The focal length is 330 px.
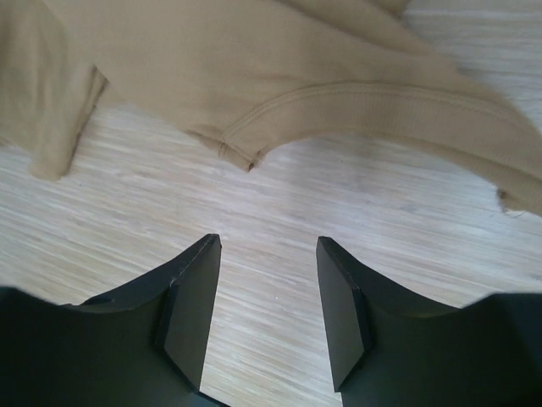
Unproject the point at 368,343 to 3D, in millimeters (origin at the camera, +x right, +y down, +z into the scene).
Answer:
(20, 30, 70)

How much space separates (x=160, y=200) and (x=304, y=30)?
0.591 ft

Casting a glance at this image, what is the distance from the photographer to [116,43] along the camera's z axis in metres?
0.205

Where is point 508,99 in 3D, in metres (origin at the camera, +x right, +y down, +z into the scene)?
(0.120, -0.053, 0.167)

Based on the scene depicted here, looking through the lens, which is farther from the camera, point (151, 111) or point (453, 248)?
point (151, 111)

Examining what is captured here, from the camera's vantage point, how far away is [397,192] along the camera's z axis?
202mm

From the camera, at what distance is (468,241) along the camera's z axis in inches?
7.70

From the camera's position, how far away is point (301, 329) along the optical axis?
263mm

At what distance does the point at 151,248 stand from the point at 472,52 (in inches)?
10.76

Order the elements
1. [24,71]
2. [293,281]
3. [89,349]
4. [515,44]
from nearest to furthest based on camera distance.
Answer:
1. [89,349]
2. [515,44]
3. [293,281]
4. [24,71]

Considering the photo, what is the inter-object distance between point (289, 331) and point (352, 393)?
7.50 inches

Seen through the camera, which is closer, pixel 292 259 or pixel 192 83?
pixel 192 83

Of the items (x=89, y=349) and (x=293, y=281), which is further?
(x=293, y=281)

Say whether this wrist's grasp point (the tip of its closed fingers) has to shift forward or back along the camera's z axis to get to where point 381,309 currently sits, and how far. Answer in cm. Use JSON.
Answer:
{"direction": "back", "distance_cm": 8.4}

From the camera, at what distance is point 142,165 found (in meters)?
0.270

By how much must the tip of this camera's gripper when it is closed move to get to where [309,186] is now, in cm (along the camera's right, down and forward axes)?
(2.8, -2.9, 7.3)

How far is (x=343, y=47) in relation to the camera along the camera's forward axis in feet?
0.498

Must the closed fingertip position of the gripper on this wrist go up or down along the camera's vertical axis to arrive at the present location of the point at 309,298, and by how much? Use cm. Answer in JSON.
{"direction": "down", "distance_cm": 5.5}

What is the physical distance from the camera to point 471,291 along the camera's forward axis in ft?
0.671

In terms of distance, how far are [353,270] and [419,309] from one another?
0.110 feet

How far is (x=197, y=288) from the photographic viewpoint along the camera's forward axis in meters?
0.105

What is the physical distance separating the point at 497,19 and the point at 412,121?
2.53 inches

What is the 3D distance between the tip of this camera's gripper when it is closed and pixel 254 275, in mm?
121

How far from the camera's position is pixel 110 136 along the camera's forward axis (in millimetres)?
273

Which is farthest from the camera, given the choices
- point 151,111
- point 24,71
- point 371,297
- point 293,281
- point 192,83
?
point 24,71

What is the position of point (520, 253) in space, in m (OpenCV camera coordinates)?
(0.142, 0.028, 0.187)

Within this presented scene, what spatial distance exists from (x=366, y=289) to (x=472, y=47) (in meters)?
0.150
